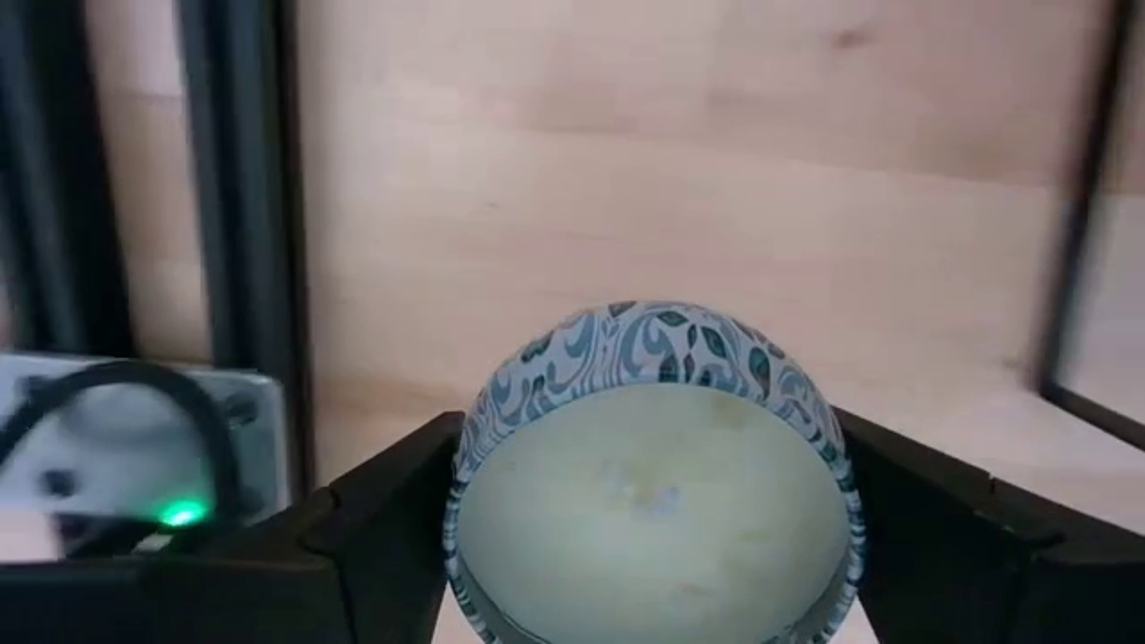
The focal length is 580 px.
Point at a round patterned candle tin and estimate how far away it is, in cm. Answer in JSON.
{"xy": [653, 483], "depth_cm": 8.4}
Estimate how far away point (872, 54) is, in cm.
16.2
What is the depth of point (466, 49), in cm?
16.3
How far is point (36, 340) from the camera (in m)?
0.18
